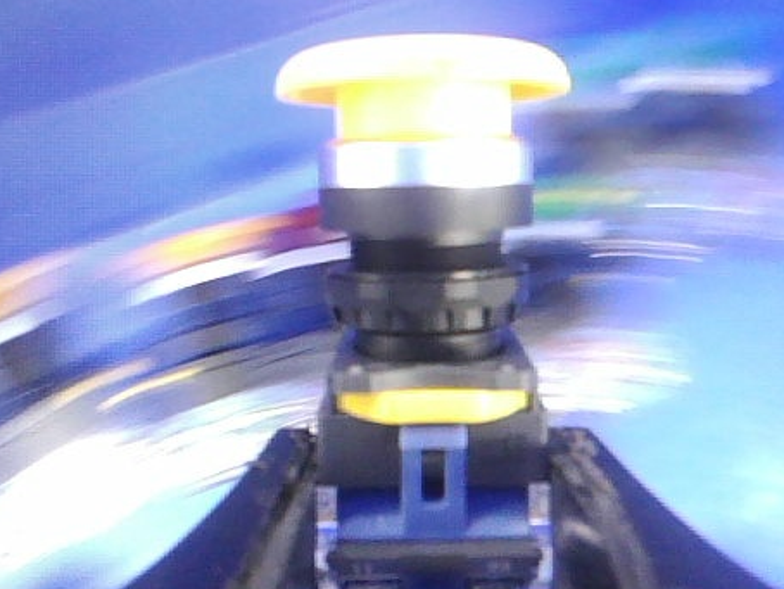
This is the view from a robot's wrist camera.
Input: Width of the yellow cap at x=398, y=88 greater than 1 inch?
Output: no
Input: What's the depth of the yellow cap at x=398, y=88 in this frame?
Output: ~0.104 metres
